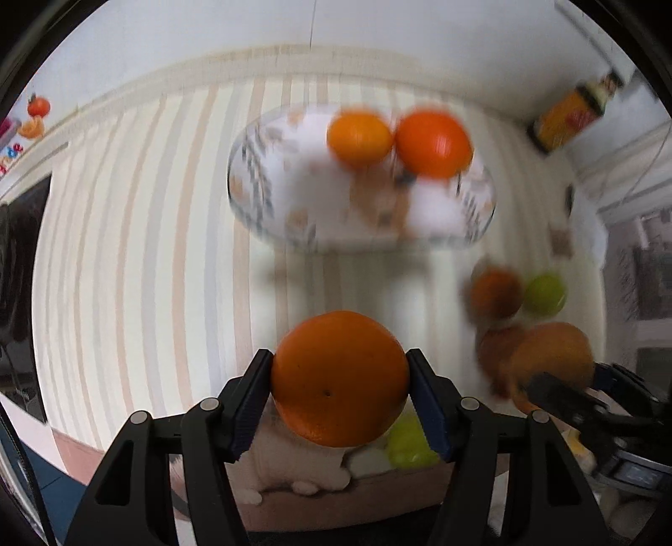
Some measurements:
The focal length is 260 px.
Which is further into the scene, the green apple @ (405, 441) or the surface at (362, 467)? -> surface at (362, 467)
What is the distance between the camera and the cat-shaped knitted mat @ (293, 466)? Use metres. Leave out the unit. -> 0.206
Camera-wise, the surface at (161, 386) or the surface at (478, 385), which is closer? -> surface at (161, 386)
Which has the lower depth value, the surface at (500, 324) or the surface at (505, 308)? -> surface at (505, 308)
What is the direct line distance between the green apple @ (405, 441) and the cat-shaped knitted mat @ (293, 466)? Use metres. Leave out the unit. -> 0.113
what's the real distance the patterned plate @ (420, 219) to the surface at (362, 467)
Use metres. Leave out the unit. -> 0.260
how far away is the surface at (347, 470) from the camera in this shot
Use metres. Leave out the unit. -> 0.213
